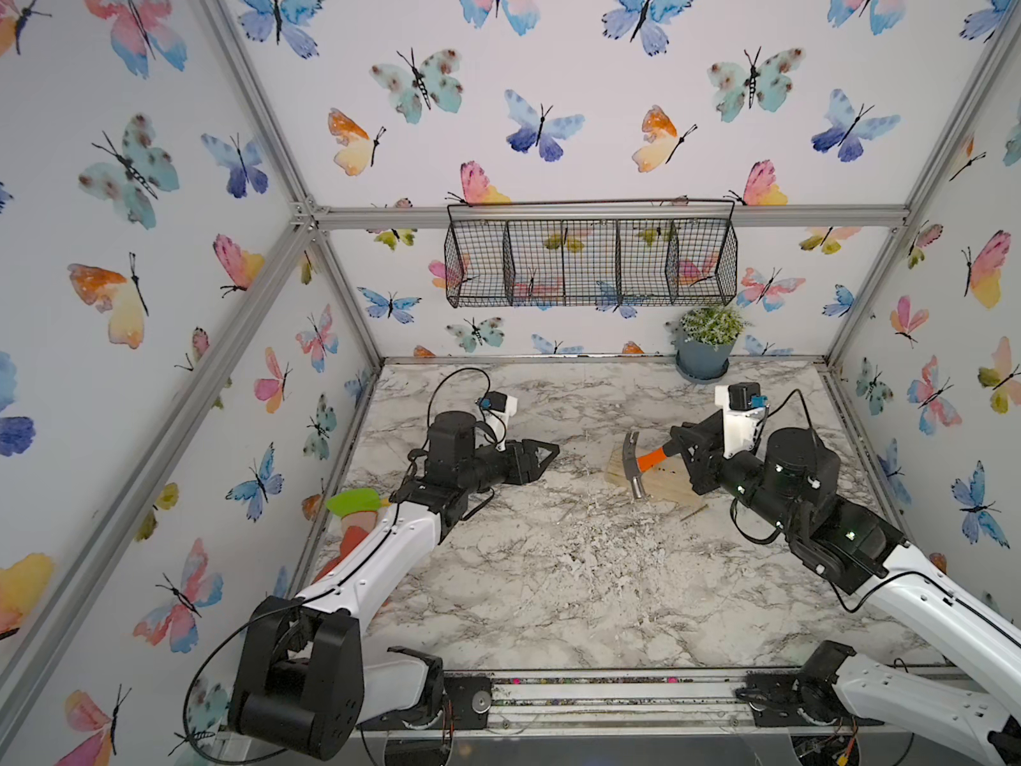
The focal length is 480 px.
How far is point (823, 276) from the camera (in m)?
1.07
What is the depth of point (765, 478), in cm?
53.2
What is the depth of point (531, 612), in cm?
84.6
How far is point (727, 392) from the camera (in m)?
0.59
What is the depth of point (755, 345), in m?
1.25
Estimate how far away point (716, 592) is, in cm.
86.7
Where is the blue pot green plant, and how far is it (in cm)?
(704, 337), 109.9 cm
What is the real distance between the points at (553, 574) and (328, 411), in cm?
62.7
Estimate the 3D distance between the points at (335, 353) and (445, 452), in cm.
62.1
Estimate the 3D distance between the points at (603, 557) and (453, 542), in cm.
29.1
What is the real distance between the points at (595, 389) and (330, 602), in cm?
81.3
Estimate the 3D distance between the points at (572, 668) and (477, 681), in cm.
15.4
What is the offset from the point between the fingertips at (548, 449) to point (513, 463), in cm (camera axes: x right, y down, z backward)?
-4.7, 1.4, 9.4
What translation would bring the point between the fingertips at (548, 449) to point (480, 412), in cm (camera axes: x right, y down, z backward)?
-9.7, -6.5, 9.3
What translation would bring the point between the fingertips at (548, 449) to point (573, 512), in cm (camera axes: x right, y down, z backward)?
4.2, 14.0, -14.1
